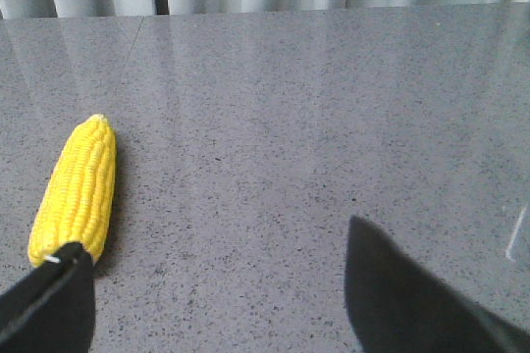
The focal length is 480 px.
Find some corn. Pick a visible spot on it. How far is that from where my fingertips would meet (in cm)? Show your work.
Where the fingertips would meet: pixel (225, 273), depth: about 11.7 cm
Corn: pixel (75, 210), depth: about 33.7 cm
Forward = object depth - fingertip depth = 33.7 - 11.7 = 22.0 cm
Right of the fingertips: about -9.9 cm
Down from the fingertips: about 1.7 cm
Total distance = sqrt(forward^2 + right^2 + down^2) = sqrt(22.0^2 + (-9.9)^2 + 1.7^2) = 24.2 cm
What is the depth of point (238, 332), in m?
0.305
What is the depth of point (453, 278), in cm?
33.0
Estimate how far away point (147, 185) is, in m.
0.423
